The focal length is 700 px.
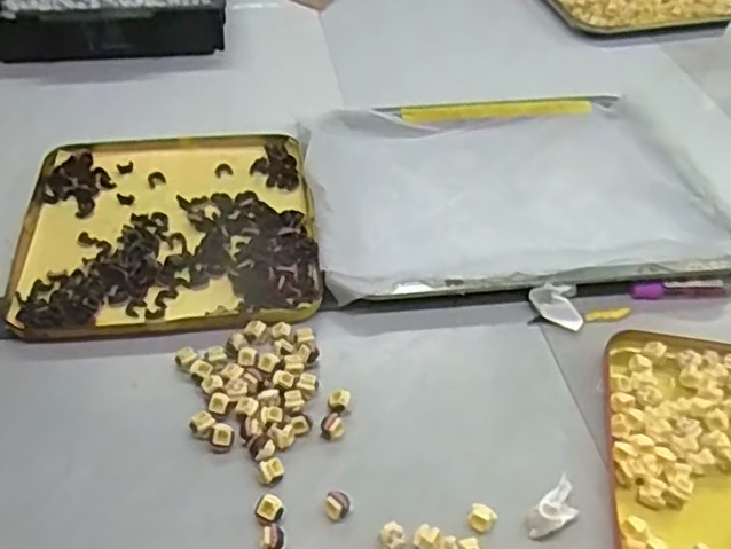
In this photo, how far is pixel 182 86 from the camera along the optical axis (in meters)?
0.768

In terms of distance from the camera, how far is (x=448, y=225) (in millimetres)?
626

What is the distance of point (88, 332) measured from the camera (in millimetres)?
504

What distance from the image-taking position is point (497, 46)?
87.2 centimetres

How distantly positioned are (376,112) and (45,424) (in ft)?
1.407

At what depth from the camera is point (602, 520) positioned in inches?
16.73

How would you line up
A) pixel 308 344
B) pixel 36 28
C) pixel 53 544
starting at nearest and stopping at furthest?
pixel 53 544, pixel 308 344, pixel 36 28

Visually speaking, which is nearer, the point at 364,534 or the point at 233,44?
the point at 364,534

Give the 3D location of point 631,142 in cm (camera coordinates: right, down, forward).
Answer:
(25.1, -12.4, 69.6)

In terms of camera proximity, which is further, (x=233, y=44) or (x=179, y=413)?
(x=233, y=44)

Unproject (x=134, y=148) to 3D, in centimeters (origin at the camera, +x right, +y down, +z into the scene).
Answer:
(-22.1, -12.0, 66.6)

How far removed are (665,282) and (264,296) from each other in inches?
12.27

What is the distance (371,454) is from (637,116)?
46.1 centimetres

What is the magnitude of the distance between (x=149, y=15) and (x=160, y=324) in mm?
402

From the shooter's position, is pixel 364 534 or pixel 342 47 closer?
pixel 364 534

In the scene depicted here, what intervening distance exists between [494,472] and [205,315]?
0.233 m

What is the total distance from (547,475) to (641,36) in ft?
2.112

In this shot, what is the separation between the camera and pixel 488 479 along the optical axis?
0.448 m

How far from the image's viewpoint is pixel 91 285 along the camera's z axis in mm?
534

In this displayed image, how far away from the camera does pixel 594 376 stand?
1.663ft

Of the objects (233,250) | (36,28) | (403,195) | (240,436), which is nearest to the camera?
(240,436)

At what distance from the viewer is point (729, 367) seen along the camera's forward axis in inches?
20.02

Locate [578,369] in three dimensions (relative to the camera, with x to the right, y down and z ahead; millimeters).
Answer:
(150, 68, 511)
